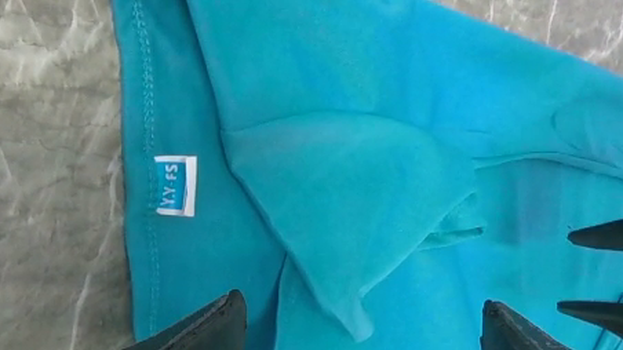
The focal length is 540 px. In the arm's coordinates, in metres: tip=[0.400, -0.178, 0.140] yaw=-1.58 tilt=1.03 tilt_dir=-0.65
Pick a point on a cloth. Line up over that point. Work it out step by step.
Cloth: pixel (353, 153)
Where the gripper would land: (176, 259)
Error right in the image ≈ 0.087 m
Error up in the image ≈ 0.048 m
Image right, in the arm's axes = (cos(yaw), sin(yaw)) = (cos(-1.58), sin(-1.58)) = (-0.009, -1.000)
Image up, in the arm's axes = (-sin(yaw), cos(yaw)) = (1.000, -0.009)
Move = error right × image right + error up × image up = 0.087 × (-0.009, -1.000) + 0.048 × (1.000, -0.009) = (0.047, -0.087) m
New position = tip + move = (0.400, -0.178) + (0.047, -0.087) = (0.447, -0.265) m
Distance to move = √(0.047² + (-0.087)²) = 0.099 m
Lined up before the move (within 0.02 m)? 0.099 ≥ 0.02, so no
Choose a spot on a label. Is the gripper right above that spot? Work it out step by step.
Label: pixel (175, 170)
Where the gripper would land: (176, 259)
Error right in the image ≈ 0.001 m
Error up in the image ≈ 0.039 m
Image right, in the arm's axes = (cos(yaw), sin(yaw)) = (cos(-1.58), sin(-1.58)) = (-0.009, -1.000)
Image up, in the arm's axes = (-sin(yaw), cos(yaw)) = (1.000, -0.009)
Move = error right × image right + error up × image up = 0.001 × (-0.009, -1.000) + 0.039 × (1.000, -0.009) = (0.039, -0.001) m
New position = tip + move = (0.400, -0.178) + (0.039, -0.001) = (0.439, -0.179) m
Distance to move = √(0.039² + (-0.001)²) = 0.039 m
Lined up (within 0.02 m)? 0.039 ≥ 0.02, so no
